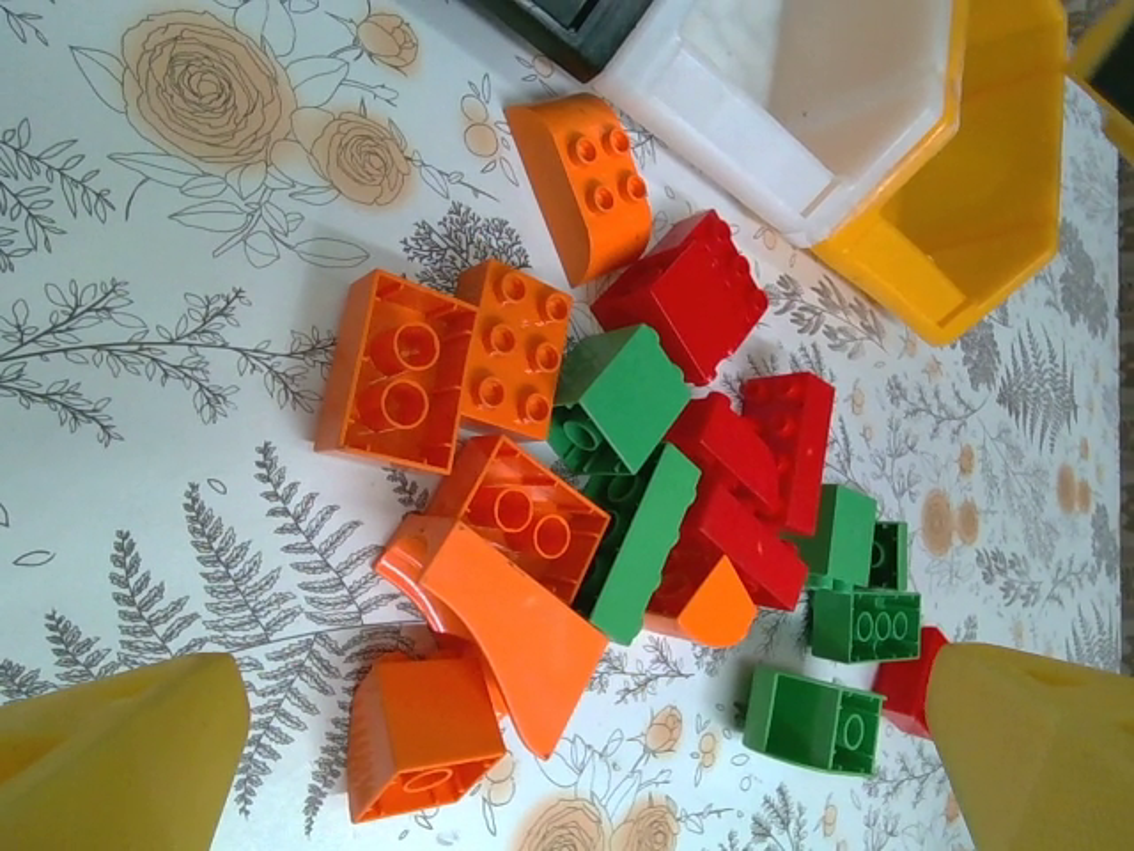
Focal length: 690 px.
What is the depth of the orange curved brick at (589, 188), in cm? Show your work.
Real size ≈ 5.9 cm
Edge pixels: (556, 99), (619, 267)
Apparent size = sqrt((619 - 556)^2 + (267 - 99)^2) = 179 px
Distance = focal length * real size / apparent size = 690 * 5.9 / 179 = 22.7 cm
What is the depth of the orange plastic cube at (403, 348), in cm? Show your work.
Real size ≈ 4.7 cm
Edge pixels: (382, 460), (416, 284)
Apparent size = sqrt((416 - 382)^2 + (460 - 284)^2) = 179 px
Distance = focal length * real size / apparent size = 690 * 4.7 / 179 = 18.1 cm
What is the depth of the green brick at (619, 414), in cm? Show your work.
Real size ≈ 4.8 cm
Edge pixels: (608, 473), (636, 327)
Apparent size = sqrt((636 - 608)^2 + (473 - 327)^2) = 149 px
Distance = focal length * real size / apparent size = 690 * 4.8 / 149 = 22.2 cm
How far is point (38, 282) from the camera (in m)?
0.152
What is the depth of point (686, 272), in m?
0.237
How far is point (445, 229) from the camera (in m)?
0.216
